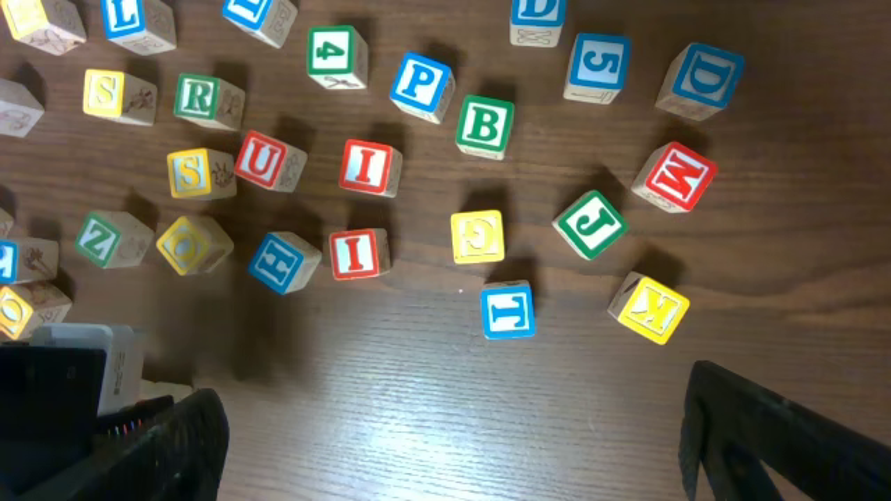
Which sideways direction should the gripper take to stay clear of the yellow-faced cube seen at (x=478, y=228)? left
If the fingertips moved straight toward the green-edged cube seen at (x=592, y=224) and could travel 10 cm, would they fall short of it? yes
